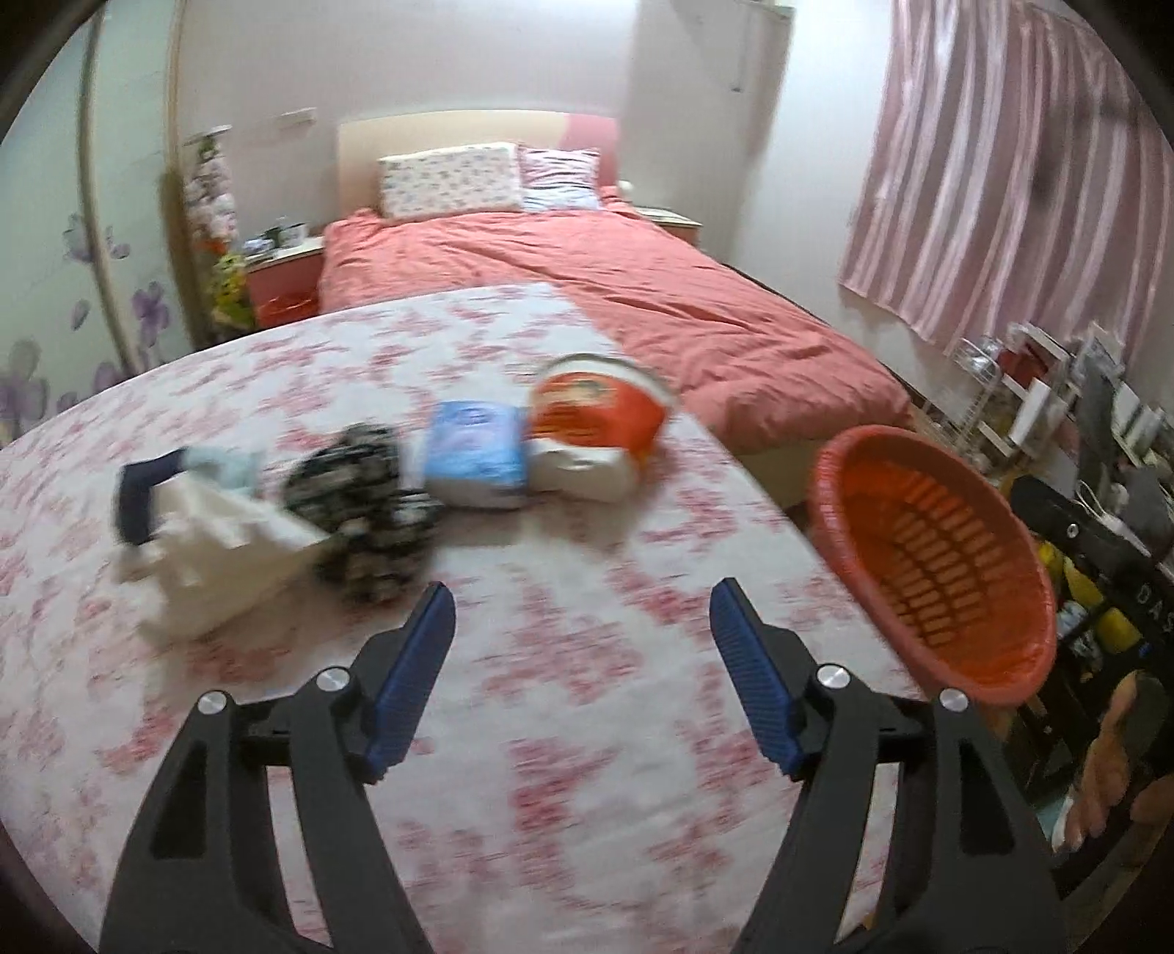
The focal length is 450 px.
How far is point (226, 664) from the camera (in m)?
0.140
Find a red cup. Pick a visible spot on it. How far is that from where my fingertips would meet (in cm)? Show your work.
Where the fingertips would meet: at (584, 597), depth: about 13.1 cm
Red cup: at (599, 419), depth: about 23.1 cm
Ahead = object depth - fingertip depth = 23.1 - 13.1 = 10.0 cm
Right of the fingertips: about 0.7 cm
Down from the fingertips: about -6.6 cm
Total distance = sqrt(ahead^2 + right^2 + down^2) = sqrt(10.0^2 + 0.7^2 + (-6.6)^2) = 12.0 cm
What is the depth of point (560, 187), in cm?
186.7
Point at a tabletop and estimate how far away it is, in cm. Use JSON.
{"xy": [588, 734], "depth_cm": 15.1}
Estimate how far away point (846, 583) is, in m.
0.233
